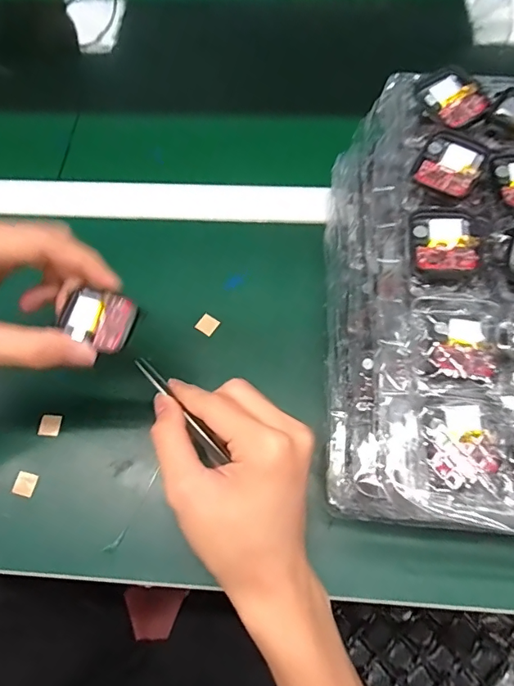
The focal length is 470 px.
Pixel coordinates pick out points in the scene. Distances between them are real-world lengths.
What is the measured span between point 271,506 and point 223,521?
27 millimetres

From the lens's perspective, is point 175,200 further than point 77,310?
Yes

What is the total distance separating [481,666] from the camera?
0.825 m

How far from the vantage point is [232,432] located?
26.5 cm

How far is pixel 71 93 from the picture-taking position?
1309 millimetres

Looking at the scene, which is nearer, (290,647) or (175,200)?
(290,647)

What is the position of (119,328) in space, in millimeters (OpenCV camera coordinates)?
(-81, -8, 278)

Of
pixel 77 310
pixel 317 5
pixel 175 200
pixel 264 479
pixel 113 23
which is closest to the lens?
pixel 264 479

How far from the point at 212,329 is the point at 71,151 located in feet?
0.857

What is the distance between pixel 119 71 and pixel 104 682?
4.794ft

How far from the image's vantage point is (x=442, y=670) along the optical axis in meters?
0.826

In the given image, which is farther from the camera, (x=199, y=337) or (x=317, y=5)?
(x=317, y=5)

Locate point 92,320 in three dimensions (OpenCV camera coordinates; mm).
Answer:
(-98, -13, 280)

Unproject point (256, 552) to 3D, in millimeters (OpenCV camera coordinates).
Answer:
(0, 115, 258)

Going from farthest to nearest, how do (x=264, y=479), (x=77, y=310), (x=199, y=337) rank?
(x=199, y=337) → (x=77, y=310) → (x=264, y=479)

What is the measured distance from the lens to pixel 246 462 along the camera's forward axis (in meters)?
0.256

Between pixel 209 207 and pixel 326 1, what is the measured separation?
48.1cm

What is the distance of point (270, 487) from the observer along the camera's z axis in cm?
25.3

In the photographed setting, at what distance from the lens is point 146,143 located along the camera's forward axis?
1.623ft

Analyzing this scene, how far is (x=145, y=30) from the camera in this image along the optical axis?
131.5cm

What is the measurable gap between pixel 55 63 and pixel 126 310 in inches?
51.28

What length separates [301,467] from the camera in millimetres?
265

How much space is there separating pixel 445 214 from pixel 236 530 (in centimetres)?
21.1
